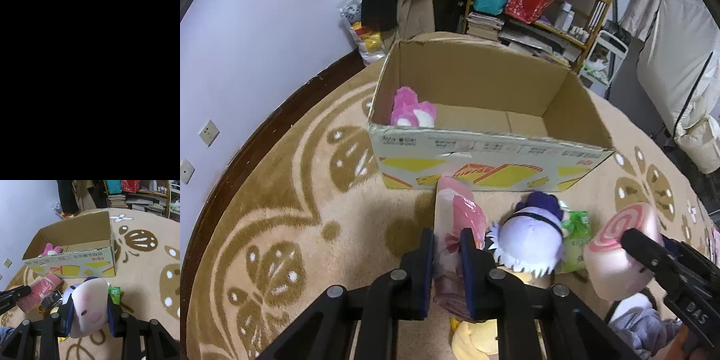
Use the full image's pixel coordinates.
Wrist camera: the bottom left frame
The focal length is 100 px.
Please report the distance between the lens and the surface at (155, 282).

8.2 in

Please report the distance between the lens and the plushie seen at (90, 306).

3.6 in

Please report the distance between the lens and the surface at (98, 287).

4.1 in

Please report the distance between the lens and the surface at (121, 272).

10.0 in

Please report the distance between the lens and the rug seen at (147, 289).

8.1 in

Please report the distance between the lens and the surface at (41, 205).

35.4 in

